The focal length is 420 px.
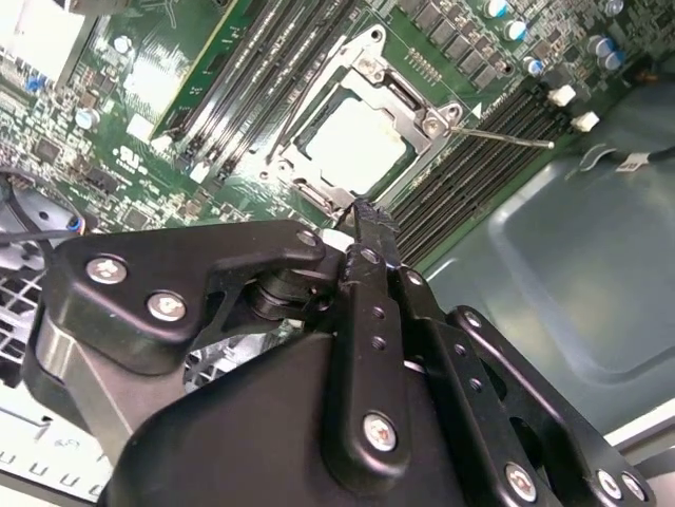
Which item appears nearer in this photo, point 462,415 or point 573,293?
point 462,415

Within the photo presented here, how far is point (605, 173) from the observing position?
8.01 inches

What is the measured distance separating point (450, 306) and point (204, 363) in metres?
0.193

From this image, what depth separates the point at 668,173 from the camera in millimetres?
176

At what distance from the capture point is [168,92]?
216 millimetres

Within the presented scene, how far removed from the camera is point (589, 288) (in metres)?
0.176

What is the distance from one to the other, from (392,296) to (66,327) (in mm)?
80

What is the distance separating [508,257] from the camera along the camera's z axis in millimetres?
224

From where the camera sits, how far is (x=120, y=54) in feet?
0.676

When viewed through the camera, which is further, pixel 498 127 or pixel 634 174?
pixel 498 127

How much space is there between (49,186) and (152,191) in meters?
0.061

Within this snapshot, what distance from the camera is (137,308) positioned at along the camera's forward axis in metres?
0.065

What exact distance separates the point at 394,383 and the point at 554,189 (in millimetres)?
197

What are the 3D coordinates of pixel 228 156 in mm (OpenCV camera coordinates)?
(-59, -52, 231)

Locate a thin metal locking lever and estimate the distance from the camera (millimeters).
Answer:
(505, 137), 222 millimeters

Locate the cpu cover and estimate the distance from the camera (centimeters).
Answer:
(369,64), 20.4 centimeters

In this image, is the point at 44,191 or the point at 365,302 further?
the point at 44,191

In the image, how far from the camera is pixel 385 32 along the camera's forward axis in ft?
0.658

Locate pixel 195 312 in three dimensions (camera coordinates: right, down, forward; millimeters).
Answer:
(-24, 10, 71)
